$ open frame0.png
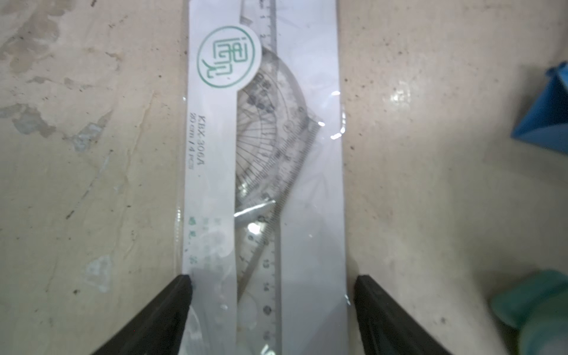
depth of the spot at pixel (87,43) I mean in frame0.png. 106 millimeters
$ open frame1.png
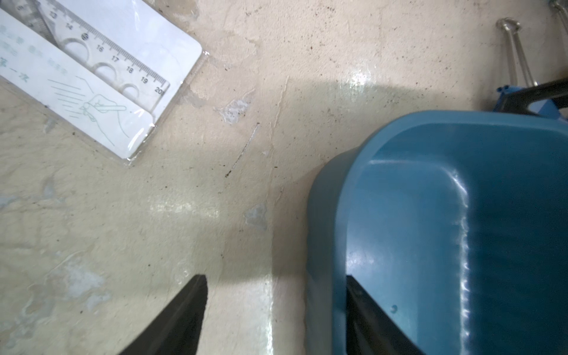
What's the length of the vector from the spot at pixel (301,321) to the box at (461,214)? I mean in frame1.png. 145 millimeters
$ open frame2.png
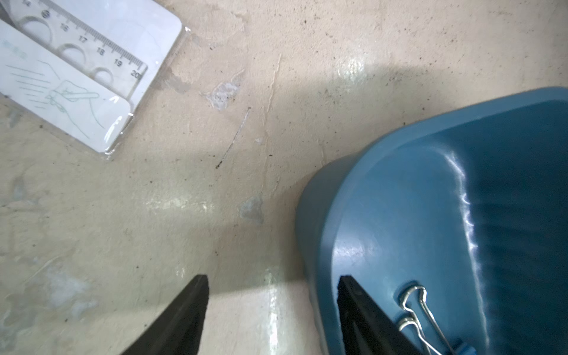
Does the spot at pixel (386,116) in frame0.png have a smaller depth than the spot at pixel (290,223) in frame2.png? Yes
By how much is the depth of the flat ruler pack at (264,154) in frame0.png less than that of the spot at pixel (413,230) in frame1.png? 57 millimeters
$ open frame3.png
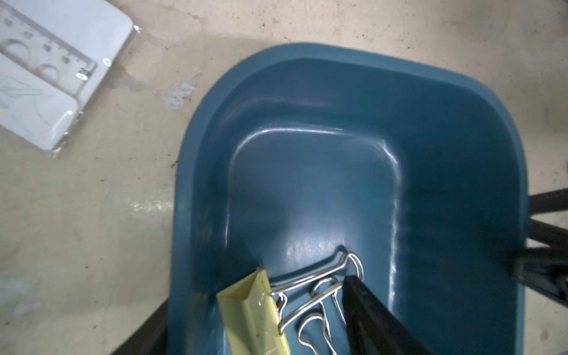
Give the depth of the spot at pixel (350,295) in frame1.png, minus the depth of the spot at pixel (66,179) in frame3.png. -32 millimeters
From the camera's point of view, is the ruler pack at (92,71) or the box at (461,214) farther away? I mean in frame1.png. The box
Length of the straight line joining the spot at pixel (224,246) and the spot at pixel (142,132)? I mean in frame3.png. 79 millimeters
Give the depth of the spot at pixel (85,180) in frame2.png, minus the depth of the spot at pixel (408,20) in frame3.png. -49 millimeters
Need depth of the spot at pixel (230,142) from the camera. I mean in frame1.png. 131 millimeters
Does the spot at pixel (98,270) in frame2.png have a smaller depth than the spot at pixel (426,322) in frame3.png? Yes
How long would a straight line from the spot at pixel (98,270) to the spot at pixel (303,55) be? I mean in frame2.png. 168 millimeters
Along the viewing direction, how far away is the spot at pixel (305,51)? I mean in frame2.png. 128 millimeters
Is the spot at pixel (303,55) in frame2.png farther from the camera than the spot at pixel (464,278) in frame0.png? Yes
